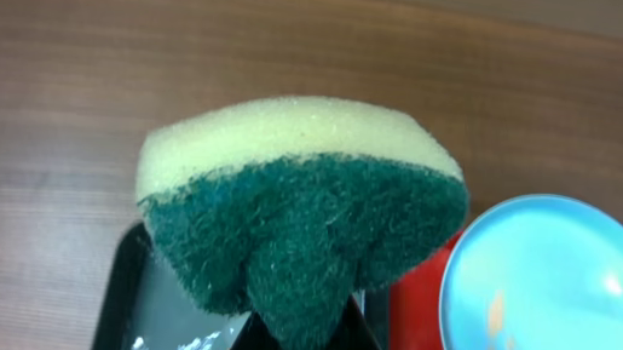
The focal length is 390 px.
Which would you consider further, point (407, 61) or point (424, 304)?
point (407, 61)

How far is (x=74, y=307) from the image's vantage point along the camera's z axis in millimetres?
284

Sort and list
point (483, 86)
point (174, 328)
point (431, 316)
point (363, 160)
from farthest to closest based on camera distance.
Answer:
point (483, 86), point (431, 316), point (174, 328), point (363, 160)

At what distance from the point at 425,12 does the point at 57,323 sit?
440 mm

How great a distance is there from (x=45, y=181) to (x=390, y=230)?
0.336m

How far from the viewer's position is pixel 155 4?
1.278 ft

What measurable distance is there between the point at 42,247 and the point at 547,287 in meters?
0.395

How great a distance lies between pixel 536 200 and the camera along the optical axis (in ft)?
1.038

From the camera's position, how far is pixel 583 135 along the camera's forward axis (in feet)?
1.267

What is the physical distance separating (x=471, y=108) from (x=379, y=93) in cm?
9.2

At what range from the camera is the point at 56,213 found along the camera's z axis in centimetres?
30.7

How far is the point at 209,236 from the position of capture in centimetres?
6.1

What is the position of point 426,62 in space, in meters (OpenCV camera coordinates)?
(0.118, -0.115, 0.398)

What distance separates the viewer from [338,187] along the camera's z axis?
6.1cm

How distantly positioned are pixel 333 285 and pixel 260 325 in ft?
0.049

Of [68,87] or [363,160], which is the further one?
[68,87]

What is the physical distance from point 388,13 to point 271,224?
407mm

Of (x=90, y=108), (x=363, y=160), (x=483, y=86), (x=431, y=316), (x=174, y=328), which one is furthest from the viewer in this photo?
(x=483, y=86)

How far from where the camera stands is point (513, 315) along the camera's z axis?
30.9cm

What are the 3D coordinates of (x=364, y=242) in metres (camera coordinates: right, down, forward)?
(0.009, 0.012, 0.069)

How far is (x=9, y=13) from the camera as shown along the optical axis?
368 millimetres

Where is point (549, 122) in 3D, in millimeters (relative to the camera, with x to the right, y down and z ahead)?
(237, -52, 387)

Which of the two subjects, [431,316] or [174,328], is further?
[431,316]
